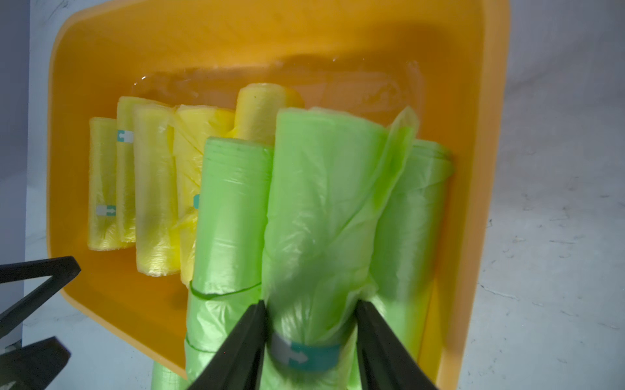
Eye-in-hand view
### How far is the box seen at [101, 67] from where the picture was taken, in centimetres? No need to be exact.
22 centimeters

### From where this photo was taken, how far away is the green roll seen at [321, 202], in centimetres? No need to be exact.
8 centimeters

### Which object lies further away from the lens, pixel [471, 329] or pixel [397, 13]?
pixel [471, 329]

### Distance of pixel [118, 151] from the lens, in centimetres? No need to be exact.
21 centimeters

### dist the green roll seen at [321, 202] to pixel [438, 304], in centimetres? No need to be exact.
7 centimeters

